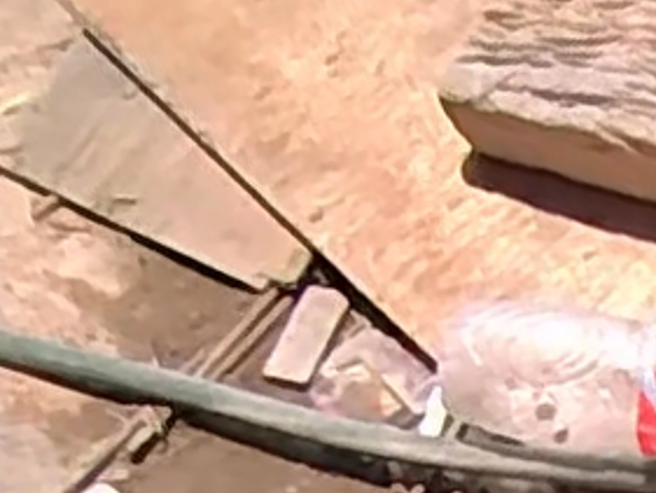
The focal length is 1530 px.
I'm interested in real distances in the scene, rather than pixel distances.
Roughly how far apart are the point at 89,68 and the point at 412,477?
0.537 m

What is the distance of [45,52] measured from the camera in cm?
149.6

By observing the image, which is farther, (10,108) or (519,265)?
(10,108)

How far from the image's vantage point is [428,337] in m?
1.068

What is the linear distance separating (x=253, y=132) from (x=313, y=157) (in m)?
0.063

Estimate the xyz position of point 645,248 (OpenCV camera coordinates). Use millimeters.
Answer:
(220, 2, 1052)

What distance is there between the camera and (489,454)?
0.982 m

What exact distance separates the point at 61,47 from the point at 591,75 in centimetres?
63.7

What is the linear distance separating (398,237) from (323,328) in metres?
0.087

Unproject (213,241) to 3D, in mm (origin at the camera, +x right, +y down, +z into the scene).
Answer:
(-89, -4, 1204)

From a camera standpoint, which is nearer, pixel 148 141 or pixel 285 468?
pixel 285 468

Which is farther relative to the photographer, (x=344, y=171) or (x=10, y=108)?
(x=10, y=108)

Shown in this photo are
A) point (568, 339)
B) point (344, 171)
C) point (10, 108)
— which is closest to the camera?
point (568, 339)

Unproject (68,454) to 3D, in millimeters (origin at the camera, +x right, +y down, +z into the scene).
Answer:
(-181, 146, 1085)

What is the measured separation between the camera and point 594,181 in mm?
1082

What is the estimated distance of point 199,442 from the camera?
1075 mm

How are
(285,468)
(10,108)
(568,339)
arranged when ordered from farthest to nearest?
1. (10,108)
2. (285,468)
3. (568,339)

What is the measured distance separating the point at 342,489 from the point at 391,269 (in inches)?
6.86

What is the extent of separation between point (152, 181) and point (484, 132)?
0.300m

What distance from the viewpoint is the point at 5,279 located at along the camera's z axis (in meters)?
1.238

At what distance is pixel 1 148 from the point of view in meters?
1.351

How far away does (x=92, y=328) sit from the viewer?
3.853ft

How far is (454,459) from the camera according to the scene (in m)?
0.992
